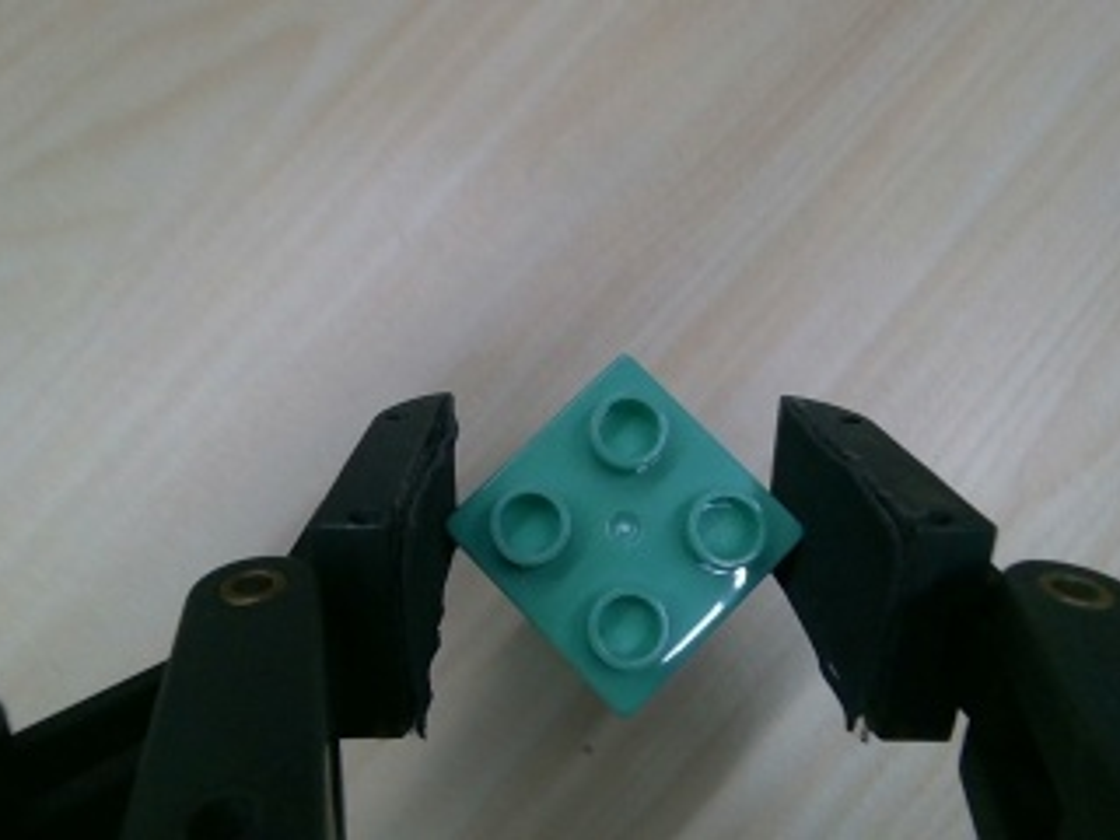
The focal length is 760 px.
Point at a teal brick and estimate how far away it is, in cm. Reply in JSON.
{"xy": [621, 530], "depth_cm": 9.0}
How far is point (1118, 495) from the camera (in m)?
0.14
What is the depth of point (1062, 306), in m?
0.15
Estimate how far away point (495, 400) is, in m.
0.14
